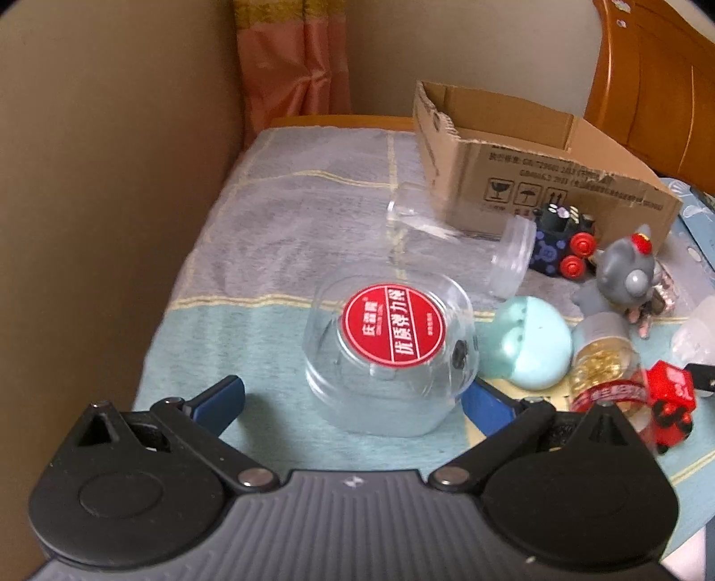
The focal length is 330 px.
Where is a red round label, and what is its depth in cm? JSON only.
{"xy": [393, 325], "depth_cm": 13.2}
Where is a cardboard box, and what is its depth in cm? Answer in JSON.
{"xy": [497, 156], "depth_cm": 18.9}
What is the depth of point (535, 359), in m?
0.147
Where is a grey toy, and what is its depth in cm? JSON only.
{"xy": [626, 271], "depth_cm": 14.4}
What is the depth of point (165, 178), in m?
0.455
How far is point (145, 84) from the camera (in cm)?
33.7
